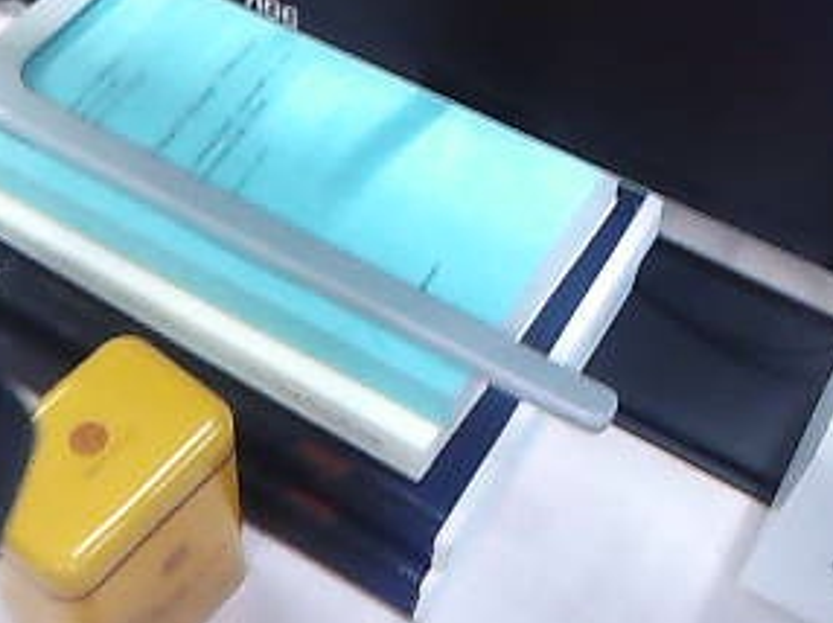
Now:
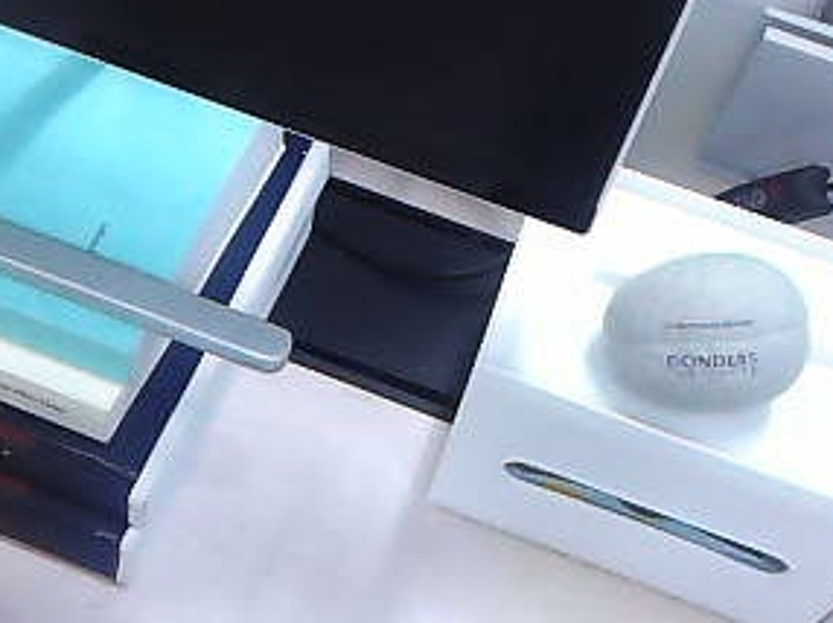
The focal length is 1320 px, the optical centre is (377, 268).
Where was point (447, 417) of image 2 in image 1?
[763, 498]
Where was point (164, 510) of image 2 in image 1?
[466, 556]
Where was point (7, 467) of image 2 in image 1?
[320, 492]
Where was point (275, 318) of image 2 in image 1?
[592, 374]
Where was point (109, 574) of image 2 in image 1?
[407, 612]
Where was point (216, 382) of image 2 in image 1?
[527, 434]
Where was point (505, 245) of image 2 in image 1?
out of view
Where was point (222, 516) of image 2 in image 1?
[522, 570]
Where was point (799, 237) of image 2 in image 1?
out of view
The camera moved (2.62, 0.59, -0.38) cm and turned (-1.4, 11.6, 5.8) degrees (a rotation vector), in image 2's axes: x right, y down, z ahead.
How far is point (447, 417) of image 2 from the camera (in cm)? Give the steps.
Match in image 1: (763, 498)
Lens distortion: small
With the camera's turn undone = (763, 498) rotated by (1.4, -11.6, -5.8) degrees = (504, 431)
Shift in x = 504 - 447 = 57 px
Pixels from centre = 504 - 377 = 127 px
Depth = (focal length · move right - pixels from centre · move ahead) / shift = (1320 · 2.62 - 127 · (-0.38)) / 57 = (3458.4 - (-48.26)) / 57 = 3506.66 / 57 = 61.5 cm
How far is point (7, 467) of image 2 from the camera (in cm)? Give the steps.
Match in image 1: (320, 492)
Lens distortion: small
With the camera's turn undone = (320, 492) rotated by (1.4, -11.6, -5.8) degrees = (70, 483)
Shift in x = 70 - 7 = 63 px
Pixels from centre = 70 - 377 = -307 px
Depth = (focal length · move right - pixels from centre · move ahead) / shift = (1320 · 2.62 - (-307) · (-0.38)) / 63 = (3458.4 - 116.66) / 63 = 3341.74 / 63 = 53.0 cm
